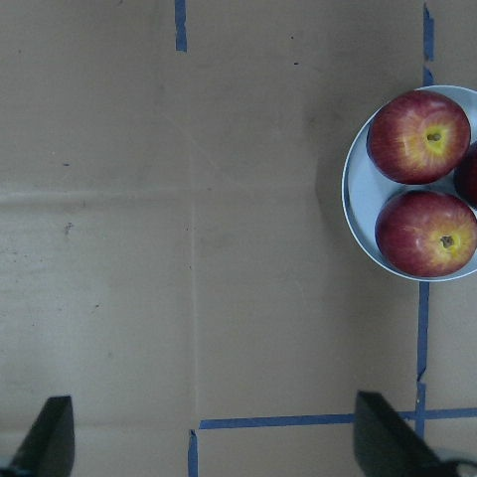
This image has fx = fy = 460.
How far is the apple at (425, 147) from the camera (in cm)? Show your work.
Real size ~ 7.5 cm
Edges: (393, 99), (444, 175)
Apparent size = sqrt((444 - 393)**2 + (175 - 99)**2) = 92 px
Depth = focal length * real size / apparent size = 460 * 7.5 / 92 = 37.5 cm
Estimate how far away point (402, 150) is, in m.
0.370
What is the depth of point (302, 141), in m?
0.435
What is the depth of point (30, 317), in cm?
45.0
